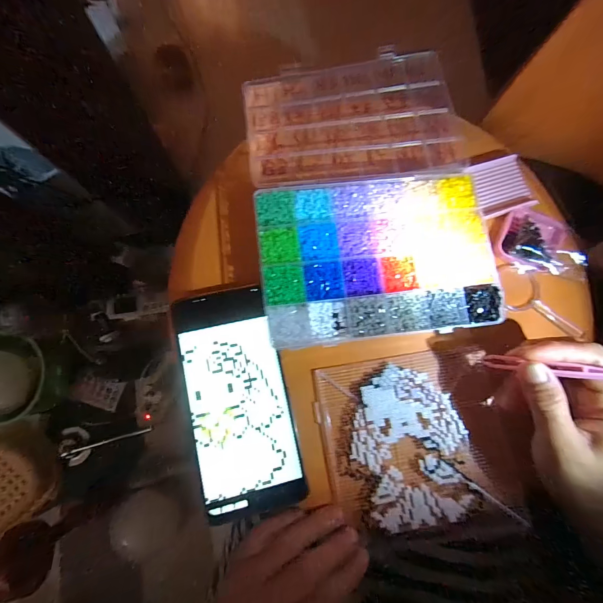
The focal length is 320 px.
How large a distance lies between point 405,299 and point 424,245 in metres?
0.05

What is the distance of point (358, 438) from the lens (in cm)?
25.5

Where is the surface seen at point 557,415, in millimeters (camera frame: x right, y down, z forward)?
(168, 75, 213)

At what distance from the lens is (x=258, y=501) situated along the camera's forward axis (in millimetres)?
236

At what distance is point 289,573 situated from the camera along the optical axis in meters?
0.22

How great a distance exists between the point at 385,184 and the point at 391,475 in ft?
0.77

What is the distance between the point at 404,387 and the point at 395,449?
0.05 metres

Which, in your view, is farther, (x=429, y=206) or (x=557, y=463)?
(x=429, y=206)

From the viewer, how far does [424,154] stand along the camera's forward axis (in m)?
0.29

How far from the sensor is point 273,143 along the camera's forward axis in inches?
11.47

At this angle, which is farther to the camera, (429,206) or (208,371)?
(429,206)

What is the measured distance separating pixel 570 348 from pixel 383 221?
0.16m

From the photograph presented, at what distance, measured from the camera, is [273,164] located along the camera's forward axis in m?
0.28

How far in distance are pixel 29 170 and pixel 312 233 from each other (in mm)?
386

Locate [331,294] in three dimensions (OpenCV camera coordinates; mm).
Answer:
(23, -5, 258)

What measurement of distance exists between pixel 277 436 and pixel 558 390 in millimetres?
196

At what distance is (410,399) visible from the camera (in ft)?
0.86

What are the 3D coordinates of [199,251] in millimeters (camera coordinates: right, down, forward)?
(-87, -43, 279)

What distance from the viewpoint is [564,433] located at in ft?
0.70

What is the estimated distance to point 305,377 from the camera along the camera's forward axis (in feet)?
0.88
